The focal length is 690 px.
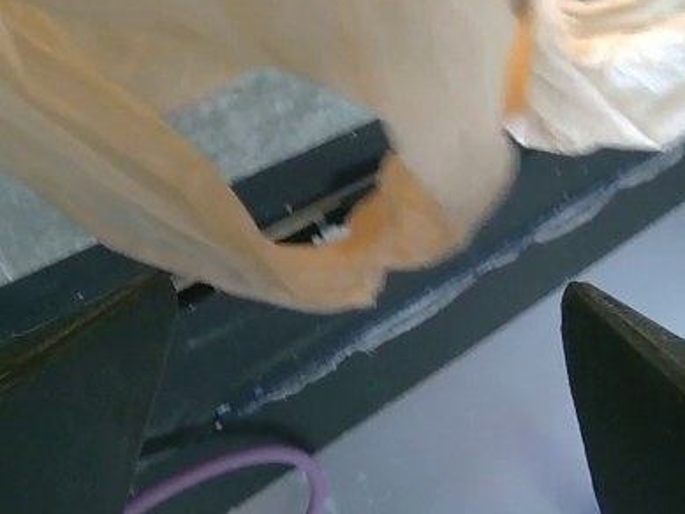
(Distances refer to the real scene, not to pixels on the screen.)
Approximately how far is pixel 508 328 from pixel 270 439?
0.146 m

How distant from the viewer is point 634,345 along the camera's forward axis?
0.337ft

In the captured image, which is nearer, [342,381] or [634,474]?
[634,474]

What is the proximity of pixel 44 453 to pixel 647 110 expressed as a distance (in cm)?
16.3

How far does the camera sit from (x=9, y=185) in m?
0.204

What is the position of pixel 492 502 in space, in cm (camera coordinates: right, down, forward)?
(10.6, 17.2, 49.0)

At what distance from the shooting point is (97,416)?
118 millimetres

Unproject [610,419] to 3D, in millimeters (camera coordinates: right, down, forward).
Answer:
(45, 27, 114)

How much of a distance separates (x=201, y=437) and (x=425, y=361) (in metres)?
0.119

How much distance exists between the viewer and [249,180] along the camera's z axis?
0.813 feet

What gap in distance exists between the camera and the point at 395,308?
1.050 ft

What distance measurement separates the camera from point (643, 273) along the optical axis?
17.41 inches

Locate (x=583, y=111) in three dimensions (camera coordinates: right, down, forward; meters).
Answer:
(0.061, -0.037, 0.170)

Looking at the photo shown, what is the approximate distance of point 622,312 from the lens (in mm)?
119

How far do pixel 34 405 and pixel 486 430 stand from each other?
1.204ft

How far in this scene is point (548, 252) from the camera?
36.6 cm

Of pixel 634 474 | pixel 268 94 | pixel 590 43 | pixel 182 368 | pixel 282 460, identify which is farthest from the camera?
pixel 282 460

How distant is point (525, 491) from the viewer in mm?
514

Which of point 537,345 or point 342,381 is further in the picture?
point 537,345

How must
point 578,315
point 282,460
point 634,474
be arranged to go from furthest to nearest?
point 282,460
point 578,315
point 634,474

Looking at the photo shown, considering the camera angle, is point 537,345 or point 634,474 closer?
point 634,474

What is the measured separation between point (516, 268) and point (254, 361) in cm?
14.9

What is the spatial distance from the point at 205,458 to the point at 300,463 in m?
0.052
